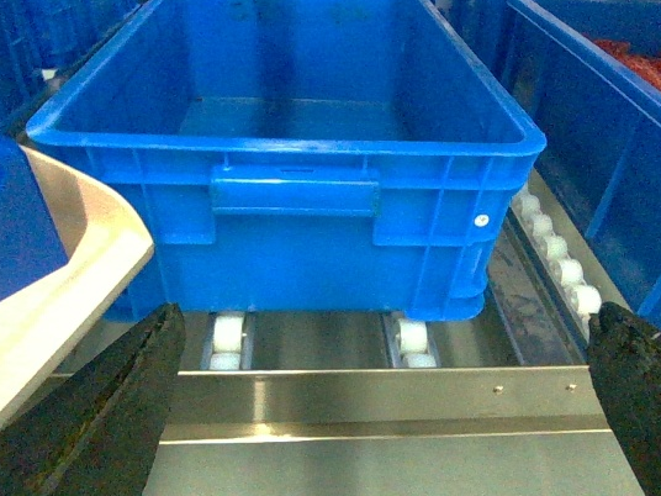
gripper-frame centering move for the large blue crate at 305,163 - 2.9 centimetres to the left; 5.4 centimetres down.
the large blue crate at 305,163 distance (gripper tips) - 20.3 centimetres.
